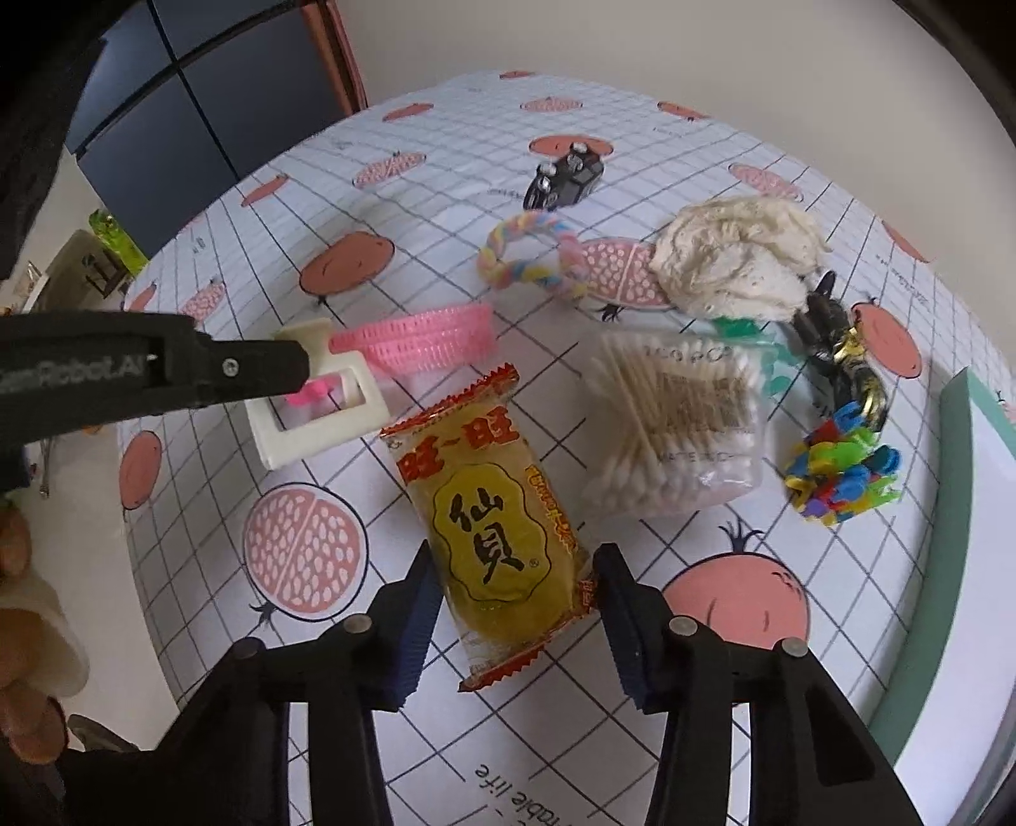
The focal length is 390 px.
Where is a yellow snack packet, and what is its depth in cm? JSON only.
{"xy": [509, 557], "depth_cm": 9.9}
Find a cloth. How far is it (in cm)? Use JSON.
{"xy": [728, 256], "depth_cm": 13.5}
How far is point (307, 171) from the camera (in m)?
0.320
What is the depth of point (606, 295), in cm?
18.4
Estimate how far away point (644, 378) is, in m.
0.129
